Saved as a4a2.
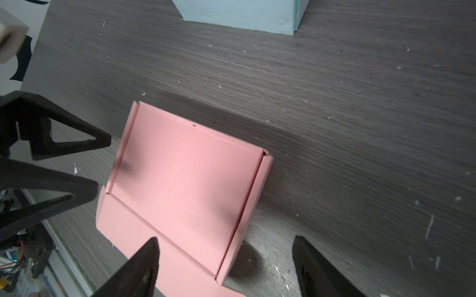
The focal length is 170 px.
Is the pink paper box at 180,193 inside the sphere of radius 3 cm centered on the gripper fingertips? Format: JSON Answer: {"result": false}
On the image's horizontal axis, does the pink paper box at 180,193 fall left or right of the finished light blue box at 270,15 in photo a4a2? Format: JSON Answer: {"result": "left"}
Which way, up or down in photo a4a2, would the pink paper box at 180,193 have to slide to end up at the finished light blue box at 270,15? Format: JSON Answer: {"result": "up"}
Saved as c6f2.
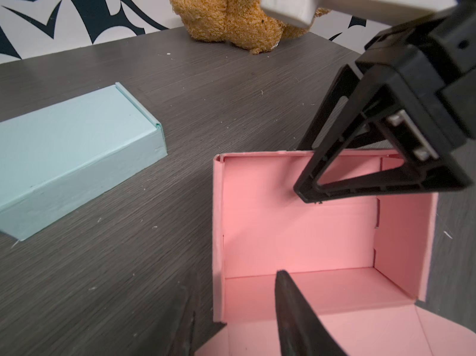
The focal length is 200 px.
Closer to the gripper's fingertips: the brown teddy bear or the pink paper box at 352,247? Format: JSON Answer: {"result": "pink paper box"}
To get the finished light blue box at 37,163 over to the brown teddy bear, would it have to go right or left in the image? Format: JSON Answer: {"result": "right"}
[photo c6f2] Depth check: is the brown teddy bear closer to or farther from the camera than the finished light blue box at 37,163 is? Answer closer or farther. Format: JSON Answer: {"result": "farther"}
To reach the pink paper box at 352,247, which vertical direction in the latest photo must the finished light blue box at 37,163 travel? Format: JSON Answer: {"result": "down"}
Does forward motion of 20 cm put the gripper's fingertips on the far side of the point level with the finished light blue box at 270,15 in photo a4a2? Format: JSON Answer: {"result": true}
